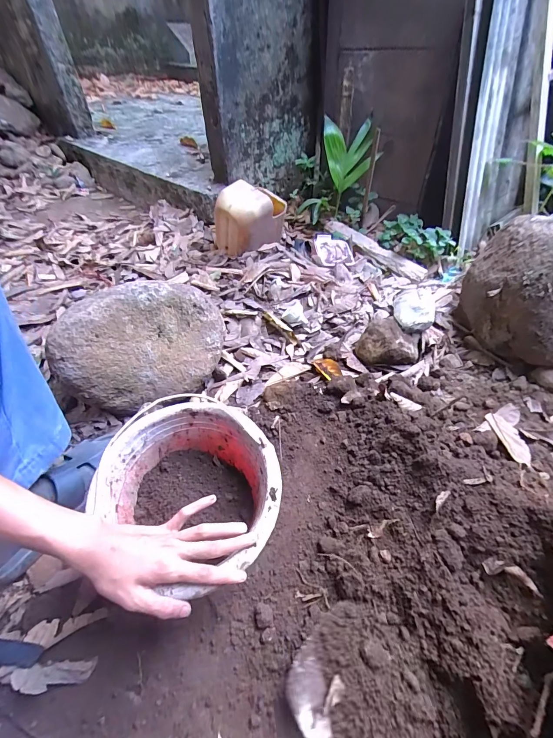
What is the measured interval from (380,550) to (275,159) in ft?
4.399

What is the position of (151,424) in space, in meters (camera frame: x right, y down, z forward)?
(-0.191, 0.084, 0.510)

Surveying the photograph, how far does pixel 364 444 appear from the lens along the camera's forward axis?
0.629 m

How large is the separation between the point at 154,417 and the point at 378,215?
1.114m

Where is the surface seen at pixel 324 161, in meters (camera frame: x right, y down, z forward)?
(0.177, -0.763, 1.222)

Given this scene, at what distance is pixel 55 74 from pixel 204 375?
5.393 feet

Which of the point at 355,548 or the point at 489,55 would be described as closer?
the point at 355,548

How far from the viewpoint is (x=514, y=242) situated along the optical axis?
28.81 inches

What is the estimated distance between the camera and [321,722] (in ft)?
1.257

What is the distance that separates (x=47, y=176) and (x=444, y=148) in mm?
1624

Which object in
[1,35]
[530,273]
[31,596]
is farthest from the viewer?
[1,35]

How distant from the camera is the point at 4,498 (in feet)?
1.101

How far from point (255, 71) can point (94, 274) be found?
82.7cm

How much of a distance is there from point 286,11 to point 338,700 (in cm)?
154.9

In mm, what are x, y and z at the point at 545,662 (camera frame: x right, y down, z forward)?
(305, 333, 378)

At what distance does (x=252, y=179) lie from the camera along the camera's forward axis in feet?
4.087

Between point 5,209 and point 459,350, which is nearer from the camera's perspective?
point 459,350

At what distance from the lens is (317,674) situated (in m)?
0.411

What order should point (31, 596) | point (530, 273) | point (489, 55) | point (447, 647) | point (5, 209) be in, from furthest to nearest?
point (5, 209), point (489, 55), point (530, 273), point (31, 596), point (447, 647)

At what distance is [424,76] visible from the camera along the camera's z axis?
980 millimetres

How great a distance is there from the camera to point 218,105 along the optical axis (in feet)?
3.460

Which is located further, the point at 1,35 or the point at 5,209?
the point at 1,35

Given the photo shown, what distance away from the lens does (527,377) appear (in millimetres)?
706
